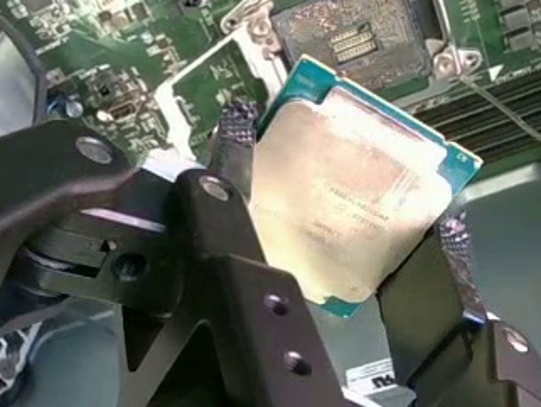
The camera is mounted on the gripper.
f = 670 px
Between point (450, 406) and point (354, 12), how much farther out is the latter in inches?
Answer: 7.2
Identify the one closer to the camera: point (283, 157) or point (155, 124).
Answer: point (283, 157)
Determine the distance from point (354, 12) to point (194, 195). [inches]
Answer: 8.3
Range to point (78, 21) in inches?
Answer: 12.0
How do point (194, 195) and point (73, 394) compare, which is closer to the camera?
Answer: point (194, 195)
